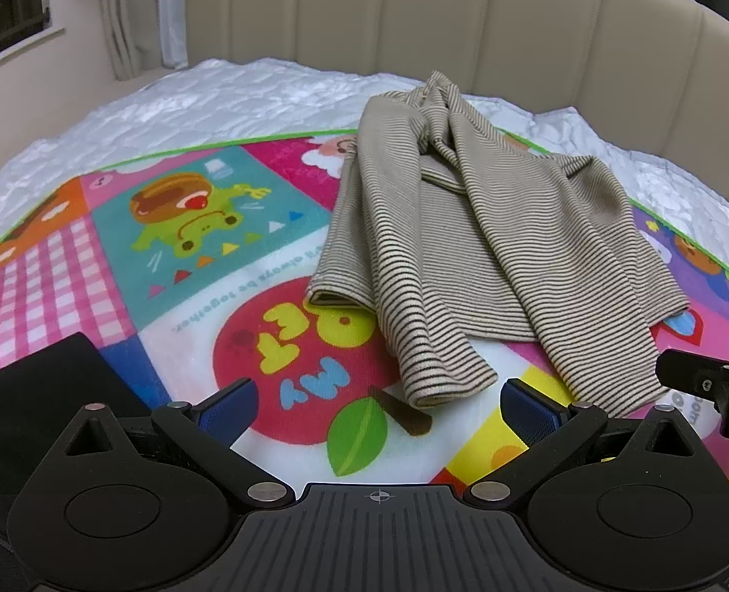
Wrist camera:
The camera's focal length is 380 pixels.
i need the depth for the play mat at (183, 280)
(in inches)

It's 10.4 in away.

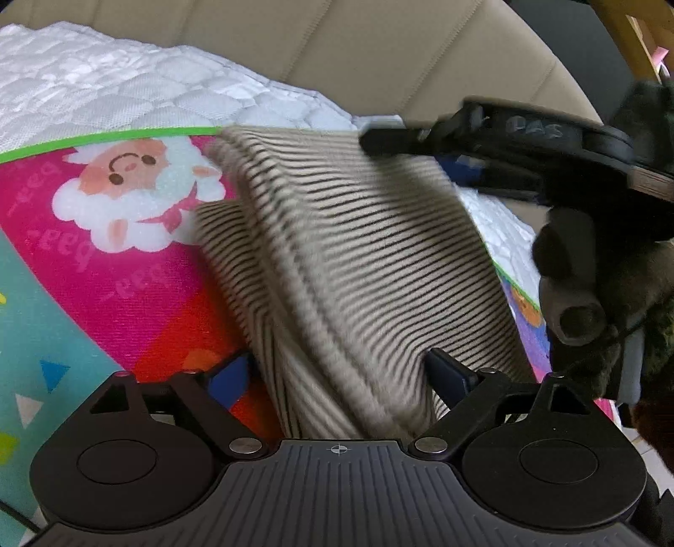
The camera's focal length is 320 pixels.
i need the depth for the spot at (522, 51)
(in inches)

It's 13.8 in away.

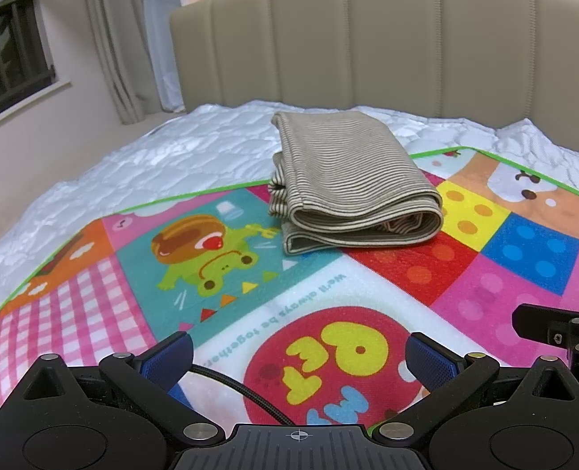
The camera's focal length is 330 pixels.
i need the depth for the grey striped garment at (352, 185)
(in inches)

It's 12.6 in away.

